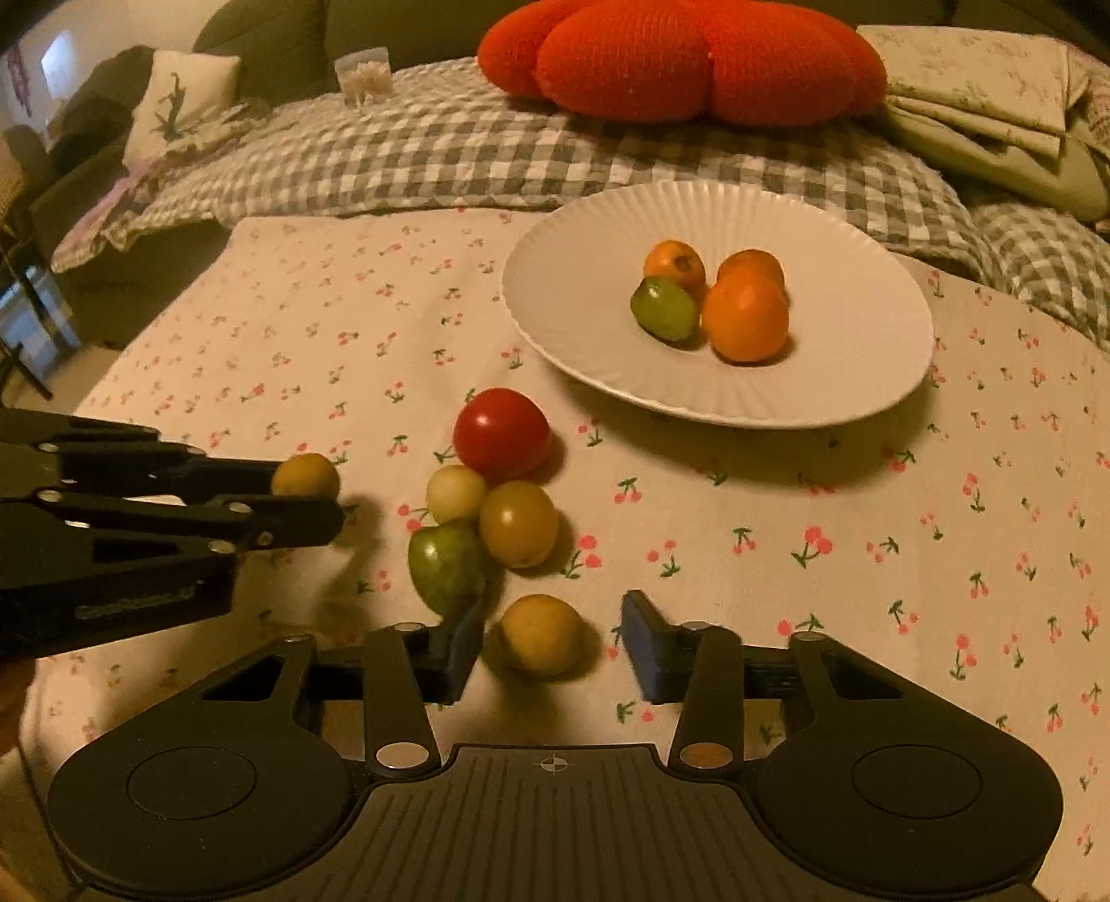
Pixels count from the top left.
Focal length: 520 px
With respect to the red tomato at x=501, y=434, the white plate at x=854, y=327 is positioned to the right in the frame.
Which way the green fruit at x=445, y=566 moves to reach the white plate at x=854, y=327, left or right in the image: right.
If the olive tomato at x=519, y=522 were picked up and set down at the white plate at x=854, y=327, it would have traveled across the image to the right.
